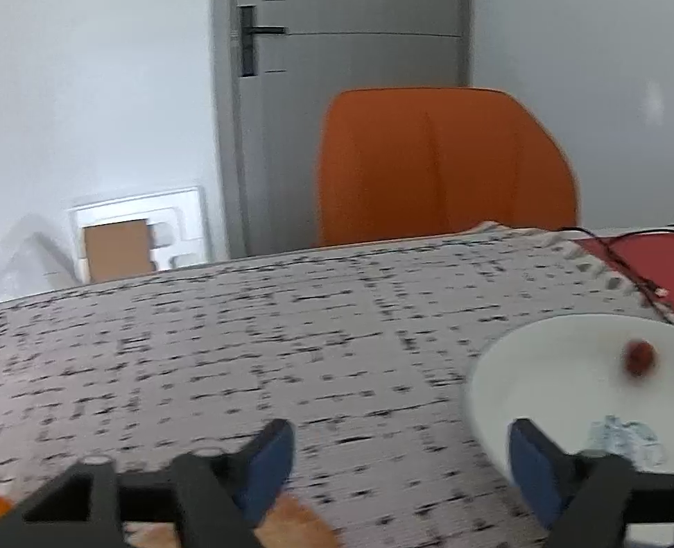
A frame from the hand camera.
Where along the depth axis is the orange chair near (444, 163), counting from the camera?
around 85.6 cm
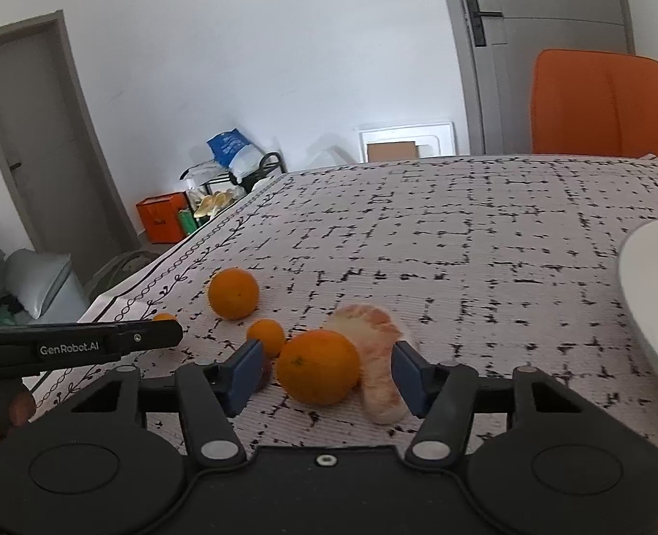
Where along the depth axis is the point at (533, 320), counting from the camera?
around 19.5 cm
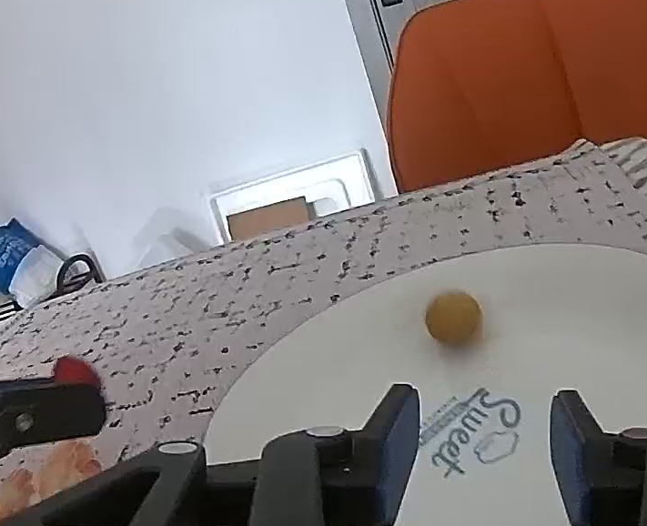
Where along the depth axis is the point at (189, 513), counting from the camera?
around 8.4 cm
